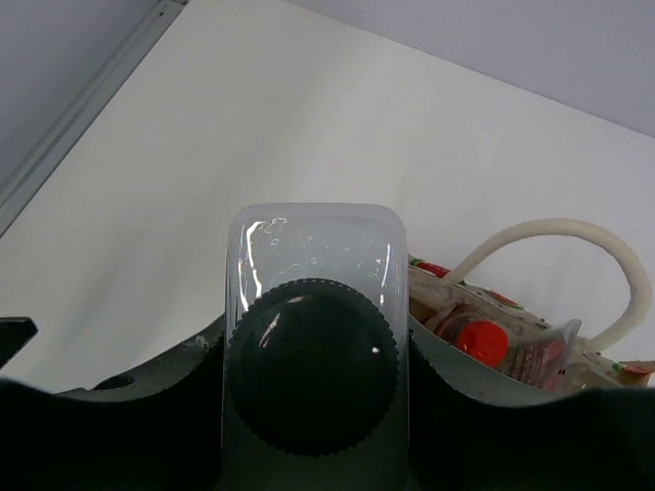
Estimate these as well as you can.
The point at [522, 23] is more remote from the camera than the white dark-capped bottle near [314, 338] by 38.8 centimetres.
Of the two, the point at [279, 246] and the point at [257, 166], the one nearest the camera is the point at [279, 246].
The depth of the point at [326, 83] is 56.1 centimetres.
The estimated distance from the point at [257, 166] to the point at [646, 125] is 50.3 centimetres.
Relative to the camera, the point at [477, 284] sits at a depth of 46.5 centimetres.
